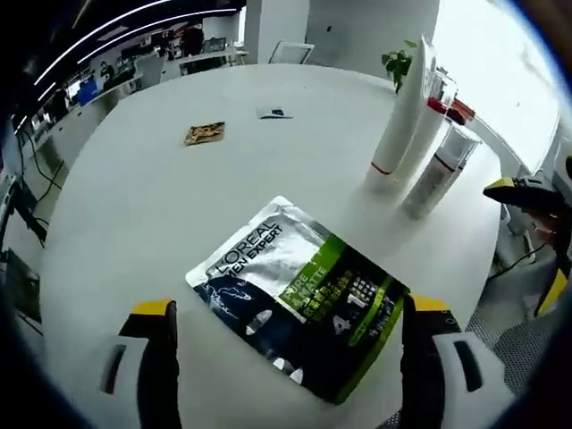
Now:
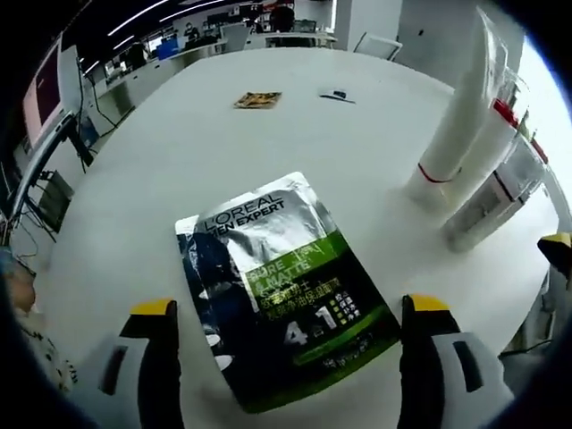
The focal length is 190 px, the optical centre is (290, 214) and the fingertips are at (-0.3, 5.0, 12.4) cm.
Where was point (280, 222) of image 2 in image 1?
[286, 243]
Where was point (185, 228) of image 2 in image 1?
[198, 278]
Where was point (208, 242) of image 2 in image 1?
[229, 283]
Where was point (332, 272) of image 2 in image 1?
[343, 267]
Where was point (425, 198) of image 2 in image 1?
[384, 188]
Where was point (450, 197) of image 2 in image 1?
[403, 181]
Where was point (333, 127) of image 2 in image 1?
[286, 146]
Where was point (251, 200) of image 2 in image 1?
[250, 233]
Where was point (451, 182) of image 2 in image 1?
[400, 170]
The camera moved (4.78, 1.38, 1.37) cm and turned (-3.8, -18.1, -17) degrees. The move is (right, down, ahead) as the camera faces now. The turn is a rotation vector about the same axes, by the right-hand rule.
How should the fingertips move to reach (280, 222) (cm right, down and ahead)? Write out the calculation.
Same point in image 1: (286, 243)
Lens distortion: small
With the camera's turn undone = (286, 243) rotated by (3.8, 18.1, 17) degrees = (340, 238)
Disparity in x = 340 − 280 = 60 px
Pixels from centre = 340 − 290 = 50 px
Depth = (focal length × move right − pixels from centre × move ahead) ÷ disparity = (190 × 4.78 − 50 × 1.37) ÷ 60 = (908.2 − 68.5) ÷ 60 = 839.7 ÷ 60 = 14.0 cm
Right of the camera = (x − centre x) × depth ÷ focal length = (280 − 290) × 14.0 ÷ 190 = -0.7 cm
Down from the camera = (y − centre y) × depth ÷ focal length = (222 − 214) × 14.0 ÷ 190 = 0.6 cm
Offset = (right, down, depth) − fingertips = (-0.7, 0.6, 14.0) − (-0.3, 5.0, 12.4) = (-0.4, -4.4, 1.6) cm
Would closing now pinch that exact spot? no
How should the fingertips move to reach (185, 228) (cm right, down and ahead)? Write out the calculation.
Same point in image 1: (198, 278)
Lens distortion: significant, but it mostly cancels in the depth
With the camera's turn undone = (198, 278) rotated by (3.8, 18.1, 17) degrees = (253, 241)
Disparity in x = 253 − 185 = 68 px
Pixels from centre = 253 − 290 = -37 px
Depth = (focal length × move right − pixels from centre × move ahead) ÷ disparity = (190 × 4.78 − (-37) × 1.37) ÷ 68 = (908.2 − (-50.69)) ÷ 68 = 958.89 ÷ 68 = 14.1 cm
Right of the camera ≈ -8.8 cm
Down from the camera ≈ 1.2 cm
Offset = (right, down, depth) − fingertips = (-8.8, 1.2, 14.1) − (-0.3, 5.0, 12.4) = (-8.5, -3.8, 1.7) cm
Would closing now pinch that exact spot? no
